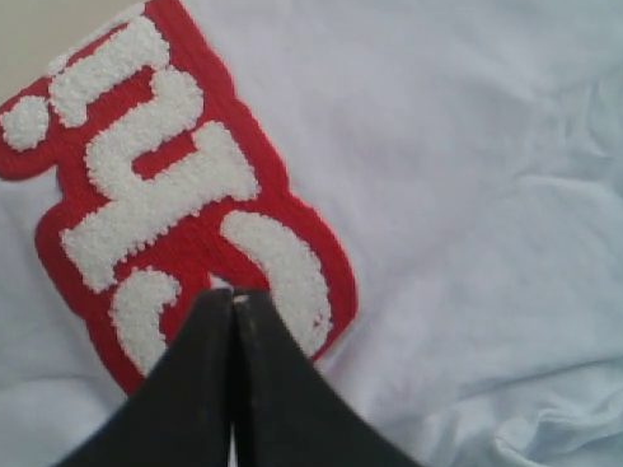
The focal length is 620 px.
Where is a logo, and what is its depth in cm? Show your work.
Pixel: (178, 204)
Opposite edges: (58, 289), (274, 149)
Span in pixels = √((274 - 58)² + (289 - 149)²) = 257 px
Real span ≈ 8.5 cm
Distance = focal length · real span / span in pixels = 620 · 8.5 / 257 = 20.5 cm
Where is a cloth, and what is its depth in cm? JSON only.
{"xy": [427, 50], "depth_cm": 21.4}
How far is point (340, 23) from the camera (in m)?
0.219
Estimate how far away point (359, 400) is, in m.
0.199
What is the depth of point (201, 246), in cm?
19.9
